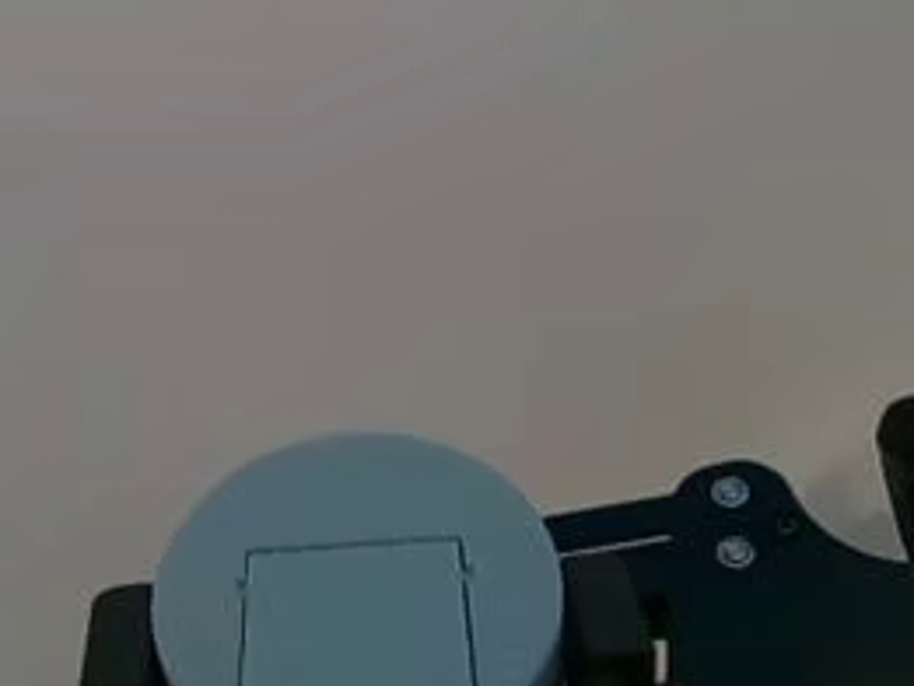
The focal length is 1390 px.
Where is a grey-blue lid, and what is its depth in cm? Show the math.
Location: (358, 596)
Endpoints: (159, 649), (555, 649)
Size in pixels = 555 - 159 = 396 px
Real size ≈ 4.9 cm
Distance from the camera = focal length × real size / size in pixels = 1390 × 4.9 / 396 = 17.2 cm
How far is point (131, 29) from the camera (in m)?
0.429
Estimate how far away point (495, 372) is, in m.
0.501
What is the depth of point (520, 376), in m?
0.506
